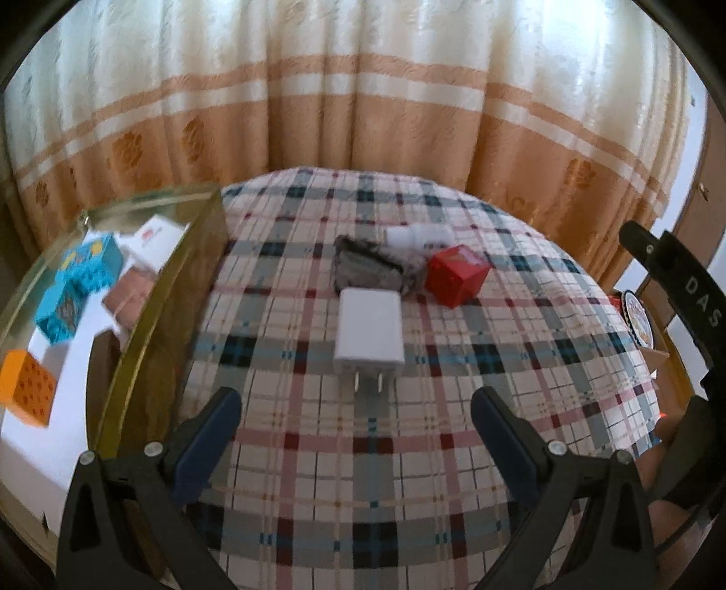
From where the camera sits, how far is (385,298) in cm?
17.1

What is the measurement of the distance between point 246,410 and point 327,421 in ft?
0.15

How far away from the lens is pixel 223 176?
0.45 metres

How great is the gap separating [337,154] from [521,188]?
0.38 m

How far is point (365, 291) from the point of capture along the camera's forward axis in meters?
0.17

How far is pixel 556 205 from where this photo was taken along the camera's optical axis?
1.606 feet

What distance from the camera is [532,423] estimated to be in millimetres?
139

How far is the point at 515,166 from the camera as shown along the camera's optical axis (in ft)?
1.42

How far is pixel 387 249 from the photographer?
194mm

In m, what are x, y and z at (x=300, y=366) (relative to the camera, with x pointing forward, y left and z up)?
(0.161, 0.032, -0.033)

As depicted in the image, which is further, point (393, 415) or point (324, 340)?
point (324, 340)

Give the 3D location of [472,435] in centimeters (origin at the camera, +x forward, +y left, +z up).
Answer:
(13.7, -6.7, -7.1)

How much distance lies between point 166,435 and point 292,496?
7.3 cm

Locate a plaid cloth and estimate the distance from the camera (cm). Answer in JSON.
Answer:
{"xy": [363, 454], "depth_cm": 12.8}

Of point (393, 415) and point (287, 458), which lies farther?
point (393, 415)

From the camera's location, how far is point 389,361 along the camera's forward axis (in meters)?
0.14

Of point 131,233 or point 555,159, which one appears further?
point 555,159

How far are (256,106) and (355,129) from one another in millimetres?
156

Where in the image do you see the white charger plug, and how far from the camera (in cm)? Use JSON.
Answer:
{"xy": [370, 331], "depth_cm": 15.3}
